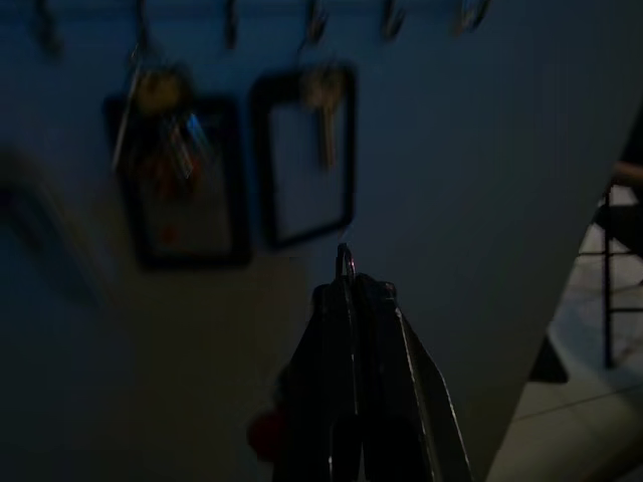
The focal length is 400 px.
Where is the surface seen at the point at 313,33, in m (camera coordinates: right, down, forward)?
(-0.004, -0.106, 0.204)

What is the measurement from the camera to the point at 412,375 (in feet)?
0.235

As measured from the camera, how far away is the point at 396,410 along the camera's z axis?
2.59 inches

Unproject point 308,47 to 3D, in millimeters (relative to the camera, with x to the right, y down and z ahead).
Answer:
(-7, -100, 206)

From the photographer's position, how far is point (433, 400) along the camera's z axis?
2.77 inches

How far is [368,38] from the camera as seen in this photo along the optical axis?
0.705 ft

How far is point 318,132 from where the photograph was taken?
0.231m

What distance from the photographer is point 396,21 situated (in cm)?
21.5

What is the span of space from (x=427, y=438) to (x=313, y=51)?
196mm

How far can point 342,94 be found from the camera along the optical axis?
0.225 metres

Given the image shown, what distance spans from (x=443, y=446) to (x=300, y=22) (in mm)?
199

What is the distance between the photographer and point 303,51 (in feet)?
0.677

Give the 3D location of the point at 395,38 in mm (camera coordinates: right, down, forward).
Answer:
(40, -111, 219)

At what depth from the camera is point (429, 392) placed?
0.236 feet

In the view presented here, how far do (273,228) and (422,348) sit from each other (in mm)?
181
